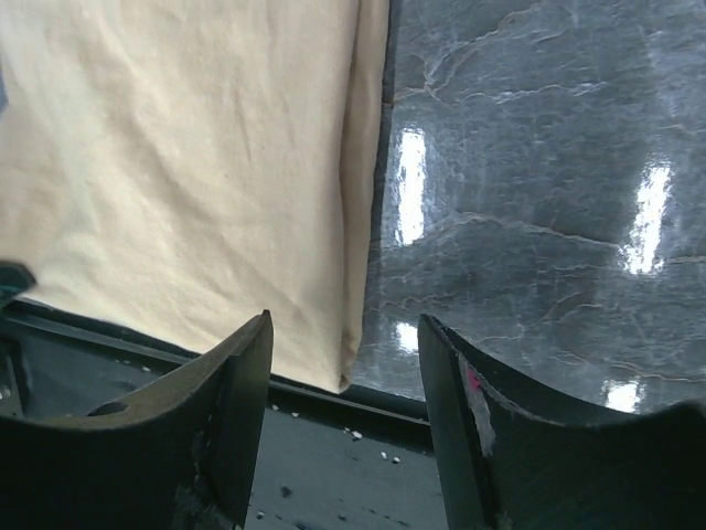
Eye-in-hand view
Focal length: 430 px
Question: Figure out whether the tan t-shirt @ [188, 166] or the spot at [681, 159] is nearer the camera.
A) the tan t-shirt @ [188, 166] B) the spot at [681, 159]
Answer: B)

